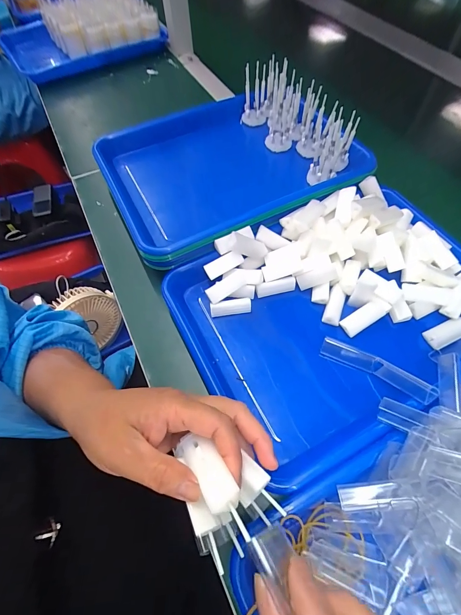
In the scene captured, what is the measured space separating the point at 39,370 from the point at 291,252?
285 millimetres

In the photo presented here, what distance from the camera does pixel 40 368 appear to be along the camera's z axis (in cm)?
27.3

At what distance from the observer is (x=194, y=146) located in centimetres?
48.6

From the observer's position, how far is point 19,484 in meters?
0.217

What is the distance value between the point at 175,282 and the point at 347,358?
0.204 m

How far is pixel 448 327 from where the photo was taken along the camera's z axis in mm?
314

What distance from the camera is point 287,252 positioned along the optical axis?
34.6 centimetres

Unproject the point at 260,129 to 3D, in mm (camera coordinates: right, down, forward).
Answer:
(47, -279, 466)

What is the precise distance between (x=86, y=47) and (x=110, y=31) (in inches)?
2.56

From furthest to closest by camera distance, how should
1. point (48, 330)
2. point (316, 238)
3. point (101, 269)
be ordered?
1. point (101, 269)
2. point (316, 238)
3. point (48, 330)

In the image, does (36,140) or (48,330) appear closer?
(48,330)

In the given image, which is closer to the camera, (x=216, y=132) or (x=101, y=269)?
(x=216, y=132)

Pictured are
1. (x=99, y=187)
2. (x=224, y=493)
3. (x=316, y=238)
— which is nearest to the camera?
(x=224, y=493)

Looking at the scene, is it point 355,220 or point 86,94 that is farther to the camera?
point 86,94

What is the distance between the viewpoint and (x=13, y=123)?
2.835ft

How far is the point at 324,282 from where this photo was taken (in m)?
0.336

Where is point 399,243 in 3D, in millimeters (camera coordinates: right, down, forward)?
(197, -74, 344)

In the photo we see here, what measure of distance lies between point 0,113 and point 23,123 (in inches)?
2.17

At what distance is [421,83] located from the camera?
1.129 m

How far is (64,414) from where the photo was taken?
0.217m

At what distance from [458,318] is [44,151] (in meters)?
1.237

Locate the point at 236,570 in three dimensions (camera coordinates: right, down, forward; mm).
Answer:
(5, 190, 214)

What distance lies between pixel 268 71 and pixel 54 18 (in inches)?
18.38
